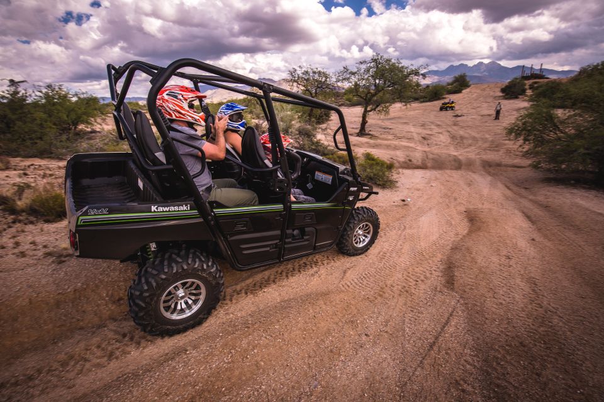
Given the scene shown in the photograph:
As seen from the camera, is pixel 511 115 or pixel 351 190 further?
pixel 511 115

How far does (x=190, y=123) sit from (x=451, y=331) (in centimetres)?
314

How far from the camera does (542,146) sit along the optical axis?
8.16m

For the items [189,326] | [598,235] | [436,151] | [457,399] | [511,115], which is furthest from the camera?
[511,115]

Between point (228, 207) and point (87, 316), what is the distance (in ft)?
5.59

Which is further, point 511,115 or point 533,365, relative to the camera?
point 511,115

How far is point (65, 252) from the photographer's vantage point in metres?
3.47

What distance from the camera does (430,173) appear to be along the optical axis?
922cm

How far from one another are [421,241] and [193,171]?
3.63 meters

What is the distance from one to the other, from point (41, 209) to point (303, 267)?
4279 mm

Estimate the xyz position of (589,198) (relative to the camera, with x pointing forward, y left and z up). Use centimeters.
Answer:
(617, -663, 7)

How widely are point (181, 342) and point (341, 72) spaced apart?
18.2 meters

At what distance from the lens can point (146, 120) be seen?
2297 millimetres

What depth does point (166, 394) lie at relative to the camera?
1905 millimetres

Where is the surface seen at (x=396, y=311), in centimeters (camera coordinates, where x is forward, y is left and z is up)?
(280, -99, -116)

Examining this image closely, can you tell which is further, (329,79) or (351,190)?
(329,79)

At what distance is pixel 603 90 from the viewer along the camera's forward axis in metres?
6.93

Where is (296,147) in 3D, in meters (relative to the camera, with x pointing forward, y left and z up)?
(10.01, 0.22, 1.99)

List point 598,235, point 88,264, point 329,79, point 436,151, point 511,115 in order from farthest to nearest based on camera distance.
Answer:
point 511,115 > point 329,79 > point 436,151 > point 598,235 > point 88,264

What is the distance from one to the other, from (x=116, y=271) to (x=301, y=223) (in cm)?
226

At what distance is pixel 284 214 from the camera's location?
2.79 meters

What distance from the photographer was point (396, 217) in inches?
212

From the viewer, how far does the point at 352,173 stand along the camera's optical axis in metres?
3.49
